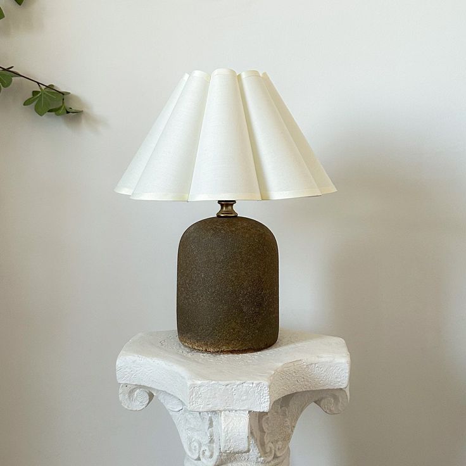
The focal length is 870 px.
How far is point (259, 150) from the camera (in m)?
1.261
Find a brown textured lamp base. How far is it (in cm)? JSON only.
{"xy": [227, 284], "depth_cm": 127.1}
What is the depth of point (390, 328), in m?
1.632
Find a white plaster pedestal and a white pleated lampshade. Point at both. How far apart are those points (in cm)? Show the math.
White plaster pedestal: at (236, 392), depth ≈ 118.8 cm
White pleated lampshade: at (225, 144), depth ≈ 123.1 cm
Offset in the image plane ≈ 34.3 cm
Depth offset = 123.1 − 118.8 = 4.3 cm
Straight-line distance = √(offset in the image plane² + depth offset²) = √(34.3² + 4.3²) = 34.6 cm
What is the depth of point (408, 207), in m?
1.612
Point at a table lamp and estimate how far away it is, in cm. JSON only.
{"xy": [225, 171], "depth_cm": 121.5}
